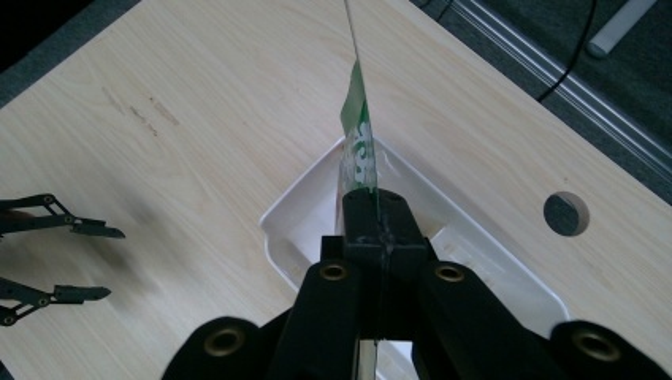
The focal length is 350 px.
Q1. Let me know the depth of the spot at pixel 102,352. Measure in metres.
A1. The camera is 0.348 m from the spot at pixel 102,352.

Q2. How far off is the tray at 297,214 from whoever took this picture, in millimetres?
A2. It's roughly 343 mm from the lens.

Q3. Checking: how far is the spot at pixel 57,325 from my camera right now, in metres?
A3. Roughly 0.355 m.

